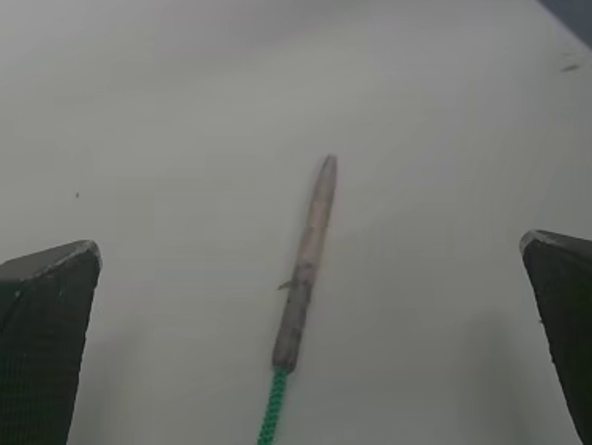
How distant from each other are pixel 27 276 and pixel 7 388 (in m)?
0.015

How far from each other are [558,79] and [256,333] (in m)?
0.107

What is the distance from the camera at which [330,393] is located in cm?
12.2

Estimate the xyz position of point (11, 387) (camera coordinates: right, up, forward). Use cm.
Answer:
(-3.1, -1.8, 6.6)

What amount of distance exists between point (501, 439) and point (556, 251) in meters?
0.038

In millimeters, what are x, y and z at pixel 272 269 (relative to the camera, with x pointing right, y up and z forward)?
(-5, -10, 138)

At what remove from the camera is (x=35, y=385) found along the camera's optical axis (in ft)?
0.240

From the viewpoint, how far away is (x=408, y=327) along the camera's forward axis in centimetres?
12.8

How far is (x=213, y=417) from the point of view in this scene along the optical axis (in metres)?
0.119

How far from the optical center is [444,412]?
11.7 cm

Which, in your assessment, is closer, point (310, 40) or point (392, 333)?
point (392, 333)

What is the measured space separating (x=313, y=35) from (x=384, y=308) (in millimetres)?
89

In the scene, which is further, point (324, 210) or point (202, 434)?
point (324, 210)

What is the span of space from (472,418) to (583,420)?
0.031 m

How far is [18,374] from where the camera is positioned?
6.8 centimetres

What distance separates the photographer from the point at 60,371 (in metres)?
0.083

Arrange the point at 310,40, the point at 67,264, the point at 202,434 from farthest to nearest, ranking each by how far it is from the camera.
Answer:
1. the point at 310,40
2. the point at 202,434
3. the point at 67,264

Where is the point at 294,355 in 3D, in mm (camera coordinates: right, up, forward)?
(-1, -27, 126)

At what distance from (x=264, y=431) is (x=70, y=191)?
76 mm

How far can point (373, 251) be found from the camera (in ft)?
0.458

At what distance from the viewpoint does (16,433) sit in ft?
0.222

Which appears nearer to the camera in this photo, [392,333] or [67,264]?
[67,264]

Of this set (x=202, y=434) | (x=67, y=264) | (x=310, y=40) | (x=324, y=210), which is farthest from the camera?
(x=310, y=40)
